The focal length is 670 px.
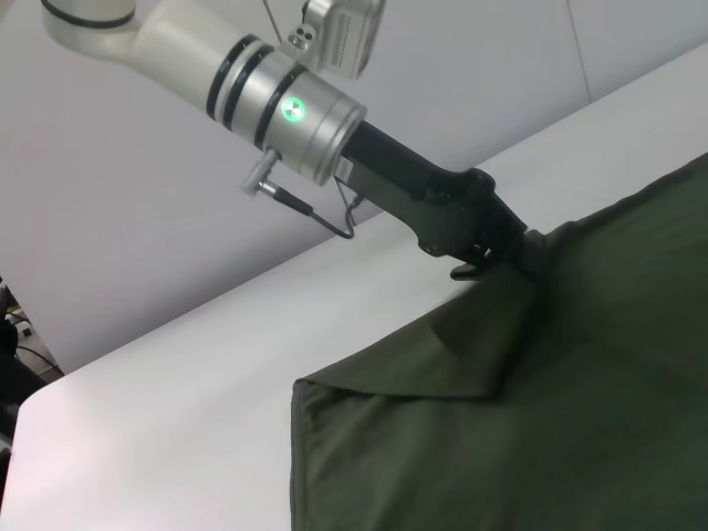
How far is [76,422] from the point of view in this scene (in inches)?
25.63

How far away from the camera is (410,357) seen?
505 millimetres

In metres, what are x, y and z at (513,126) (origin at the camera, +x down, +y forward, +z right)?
(-0.197, 0.937, 0.214)

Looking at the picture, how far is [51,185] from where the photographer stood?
75.4 centimetres

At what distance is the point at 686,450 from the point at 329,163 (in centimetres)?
28.2

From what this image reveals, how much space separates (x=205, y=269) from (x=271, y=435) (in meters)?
0.379

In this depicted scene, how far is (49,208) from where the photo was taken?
75.9 cm

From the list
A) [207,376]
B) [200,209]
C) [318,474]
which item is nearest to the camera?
[318,474]

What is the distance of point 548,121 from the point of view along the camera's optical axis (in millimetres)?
953

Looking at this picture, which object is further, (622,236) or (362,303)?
(362,303)

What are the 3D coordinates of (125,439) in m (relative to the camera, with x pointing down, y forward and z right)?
(0.149, 0.584, -0.203)

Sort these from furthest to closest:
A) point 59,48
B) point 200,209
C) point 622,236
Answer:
point 200,209
point 59,48
point 622,236

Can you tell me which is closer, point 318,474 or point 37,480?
point 318,474

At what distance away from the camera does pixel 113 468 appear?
54.9cm

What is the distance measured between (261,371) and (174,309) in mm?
277

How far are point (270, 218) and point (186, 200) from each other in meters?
0.106

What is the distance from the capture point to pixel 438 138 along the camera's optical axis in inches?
35.54

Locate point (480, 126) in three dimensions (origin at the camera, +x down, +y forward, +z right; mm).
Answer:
(-193, 920, 165)

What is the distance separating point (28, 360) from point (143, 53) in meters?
2.181

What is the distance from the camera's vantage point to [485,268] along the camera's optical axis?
1.766 ft

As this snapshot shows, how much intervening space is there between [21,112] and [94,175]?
0.316 ft

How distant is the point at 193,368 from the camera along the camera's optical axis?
2.176 ft
